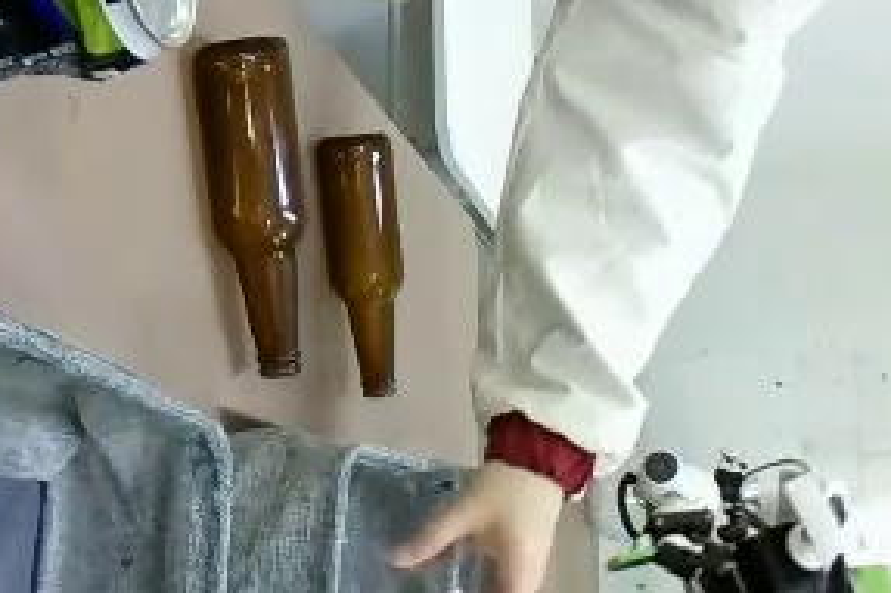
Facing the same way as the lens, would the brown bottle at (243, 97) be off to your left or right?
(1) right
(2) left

(2)

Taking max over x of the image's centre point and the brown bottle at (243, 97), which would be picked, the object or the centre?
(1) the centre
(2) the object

(1)

